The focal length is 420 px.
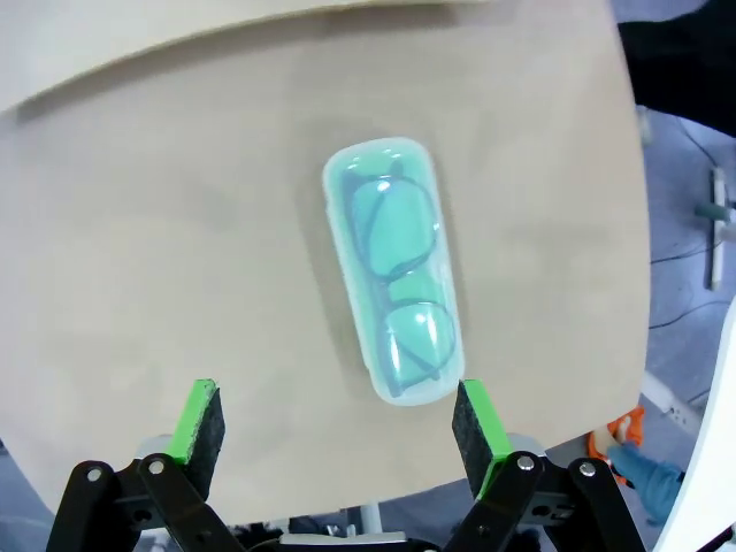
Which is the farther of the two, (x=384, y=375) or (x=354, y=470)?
(x=354, y=470)

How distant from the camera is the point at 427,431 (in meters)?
0.298

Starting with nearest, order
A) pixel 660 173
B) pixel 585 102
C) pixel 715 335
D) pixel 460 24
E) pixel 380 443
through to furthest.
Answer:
pixel 460 24 → pixel 585 102 → pixel 380 443 → pixel 660 173 → pixel 715 335

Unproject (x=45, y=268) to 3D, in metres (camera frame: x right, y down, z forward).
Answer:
(-0.231, -0.012, 0.233)

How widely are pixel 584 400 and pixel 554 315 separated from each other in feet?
0.305

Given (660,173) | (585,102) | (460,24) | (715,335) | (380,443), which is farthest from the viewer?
(715,335)

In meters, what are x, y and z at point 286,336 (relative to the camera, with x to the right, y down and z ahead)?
(-0.053, 0.033, 0.265)

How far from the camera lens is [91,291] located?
9.54 inches

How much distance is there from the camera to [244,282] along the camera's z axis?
0.252m

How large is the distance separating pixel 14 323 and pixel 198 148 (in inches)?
8.30

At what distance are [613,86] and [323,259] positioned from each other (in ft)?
0.781

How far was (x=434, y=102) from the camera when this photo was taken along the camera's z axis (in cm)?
23.1

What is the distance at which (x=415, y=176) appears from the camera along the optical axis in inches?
8.65

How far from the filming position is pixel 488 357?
284 mm

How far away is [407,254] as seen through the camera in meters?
0.228

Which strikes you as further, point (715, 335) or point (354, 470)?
point (715, 335)

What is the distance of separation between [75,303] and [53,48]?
0.564 ft

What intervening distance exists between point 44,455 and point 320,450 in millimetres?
270

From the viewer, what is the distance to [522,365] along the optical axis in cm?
29.0

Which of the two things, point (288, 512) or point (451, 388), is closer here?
point (451, 388)

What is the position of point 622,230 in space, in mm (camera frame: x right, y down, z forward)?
(188, -40, 268)

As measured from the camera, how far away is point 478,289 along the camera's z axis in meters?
0.268

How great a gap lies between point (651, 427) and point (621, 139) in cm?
186.4
